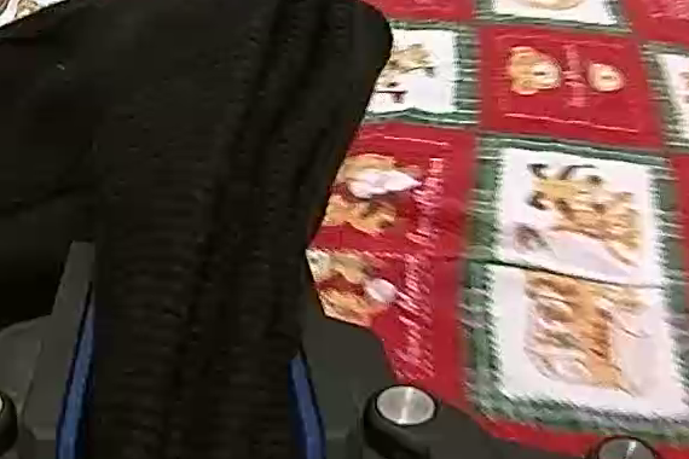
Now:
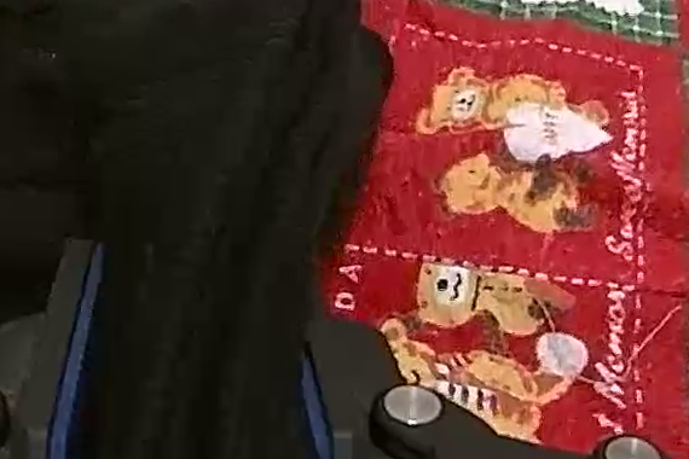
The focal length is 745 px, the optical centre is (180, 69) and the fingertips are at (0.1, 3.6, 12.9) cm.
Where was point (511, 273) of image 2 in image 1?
[350, 253]
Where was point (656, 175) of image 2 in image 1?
[447, 200]
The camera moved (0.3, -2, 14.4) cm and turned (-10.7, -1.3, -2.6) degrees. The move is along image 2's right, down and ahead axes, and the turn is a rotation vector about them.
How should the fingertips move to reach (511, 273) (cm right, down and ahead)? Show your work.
In image 1: (350, 253)
Lens distortion: large, but it mostly cancels out here
Corrected for the turn = (350, 253) rotated by (10.7, 1.3, 2.6) degrees = (358, 119)
Parallax in y = 119 − 273 = -154 px
Pixels from centre = 119 − 69 = 50 px
Depth = (focal length × move down − pixels from centre × move ahead) ÷ parallax = (745 × (-2) − 50 × 14.4) ÷ (-154) = (-1490 − 720) ÷ (-154) = -2210 ÷ (-154) = 14.4 cm
Right of the camera ≈ 7.1 cm
Down from the camera ≈ 4.4 cm
Offset = (right, down, depth) − fingertips = (7.1, 4.4, 14.4) − (0.1, 3.6, 12.9) = (7.0, 0.8, 1.5) cm
Between the fingers? no
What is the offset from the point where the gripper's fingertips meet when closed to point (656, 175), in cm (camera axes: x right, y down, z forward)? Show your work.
In image 1: (447, 200)
Lens distortion: too large to triangulate
Depth ≈ 14.8 cm
Right of the camera ≈ 11.2 cm
Down from the camera ≈ 2.5 cm
Offset = (right, down, depth) − fingertips = (11.2, 2.5, 14.8) − (0.1, 3.6, 12.9) = (11.1, -1.1, 1.9) cm
Between the fingers? no
